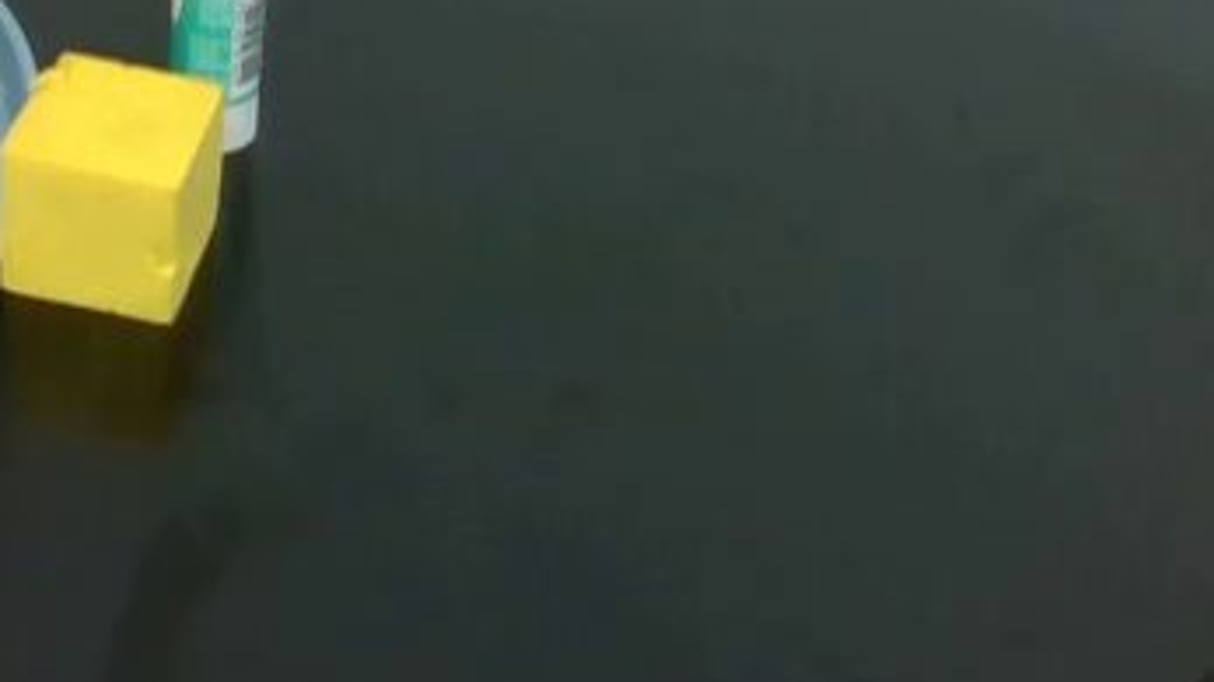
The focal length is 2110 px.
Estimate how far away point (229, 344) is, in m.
0.381
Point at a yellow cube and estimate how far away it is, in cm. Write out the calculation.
Location: (110, 166)
Opposite edges: (84, 304), (133, 68)
Size in the image = √((133 − 84)² + (304 − 68)²) = 241 px
Physical size ≈ 4.4 cm
Depth = focal length × physical size ÷ size in the image = 2110 × 4.4 ÷ 241 = 38.5 cm
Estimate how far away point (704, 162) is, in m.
0.442
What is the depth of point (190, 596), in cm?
33.8
